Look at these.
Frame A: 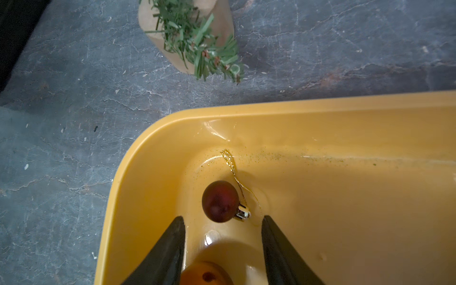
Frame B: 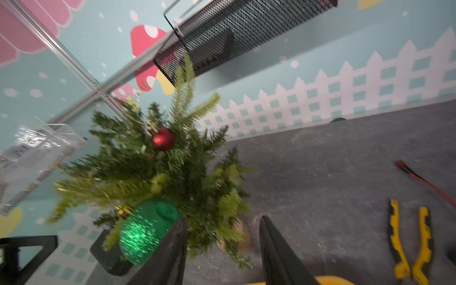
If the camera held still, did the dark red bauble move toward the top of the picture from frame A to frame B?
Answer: yes
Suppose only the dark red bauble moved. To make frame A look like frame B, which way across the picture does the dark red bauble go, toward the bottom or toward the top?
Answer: toward the top
